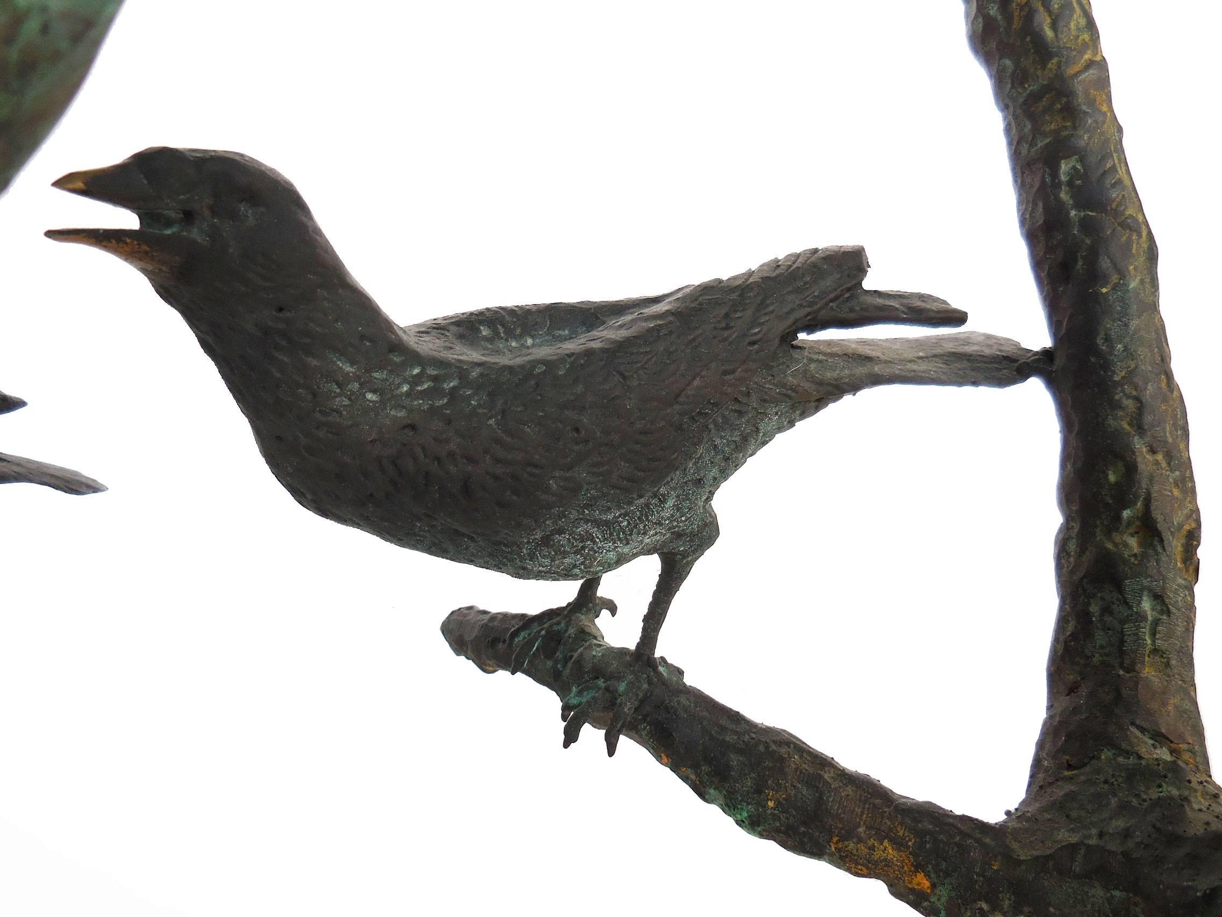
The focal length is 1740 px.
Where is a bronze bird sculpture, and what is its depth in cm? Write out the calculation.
Pixel: (510, 381)
Opposite edges: (48, 235), (1016, 381)
Apparent size = sqrt((1016 - 48)^2 + (381 - 235)^2) = 979 px
True size: about 27.0 cm
Distance = focal length * true size / apparent size = 1740 * 27.0 / 979 = 48.0 cm
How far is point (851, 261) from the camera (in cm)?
51.9
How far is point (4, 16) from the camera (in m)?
0.28
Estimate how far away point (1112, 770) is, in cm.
50.0
